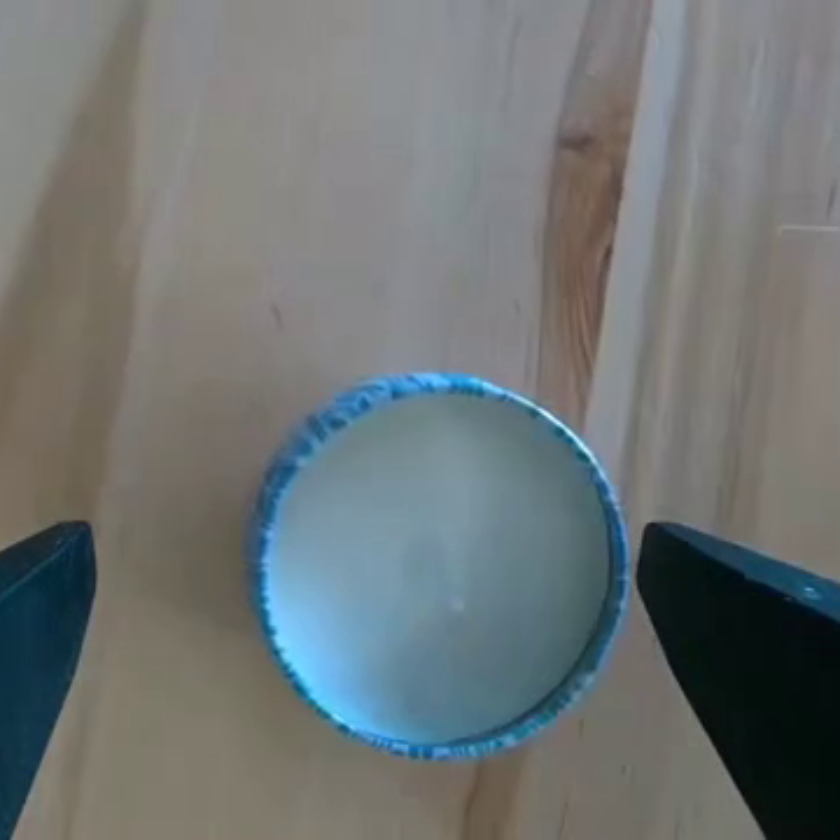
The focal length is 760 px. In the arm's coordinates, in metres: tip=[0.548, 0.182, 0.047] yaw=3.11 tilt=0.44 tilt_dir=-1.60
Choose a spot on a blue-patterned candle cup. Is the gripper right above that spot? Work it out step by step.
Blue-patterned candle cup: at (439, 568)
Where the gripper would land: (379, 544)
Offset right in the image ≈ 0.010 m
Offset up in the image ≈ -0.004 m
Image right, in the arm's axes = (cos(yaw), sin(yaw)) = (cos(3.11), sin(3.11)) = (-1.000, 0.032)
Image up, in the arm's axes = (-sin(yaw), cos(yaw)) = (-0.032, -1.000)
Move = offset right × image right + offset up × image up = 0.010 × (-1.000, 0.032) + (-0.004) × (-0.032, -1.000) = (-0.010, 0.004) m
Target = tip + move = (0.548, 0.182) + (-0.010, 0.004) = (0.538, 0.186) m
Length of the move = √((-0.010)² + 0.004²) = 0.011 m
Lined up (within 0.02 m)? 0.011 < 0.02, so yes
